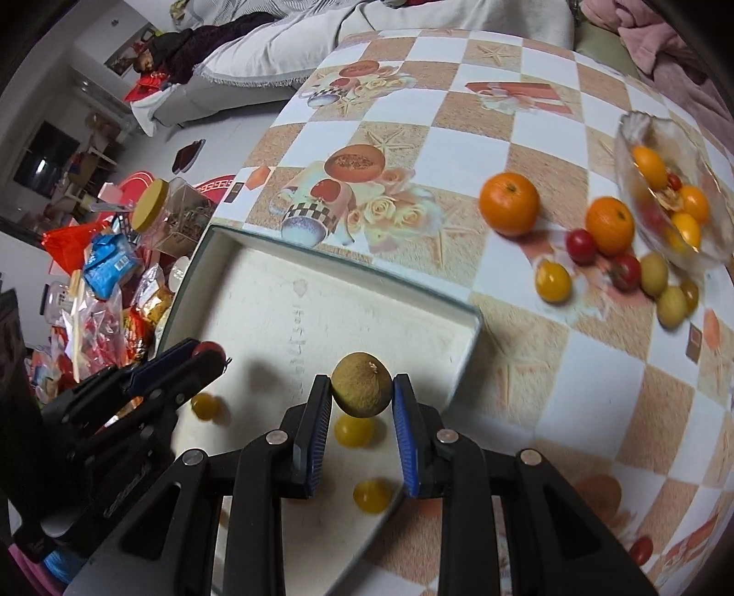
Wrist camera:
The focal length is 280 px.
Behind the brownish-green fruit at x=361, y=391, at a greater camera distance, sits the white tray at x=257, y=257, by 10 cm.
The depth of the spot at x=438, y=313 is 15 cm.
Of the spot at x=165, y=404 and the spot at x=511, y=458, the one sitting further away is the spot at x=165, y=404.
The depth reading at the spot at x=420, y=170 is 18 cm.
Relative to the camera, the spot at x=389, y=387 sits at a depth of 11 cm.
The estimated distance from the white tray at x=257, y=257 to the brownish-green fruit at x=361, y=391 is 15 cm.
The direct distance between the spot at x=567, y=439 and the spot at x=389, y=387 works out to 11 cm.
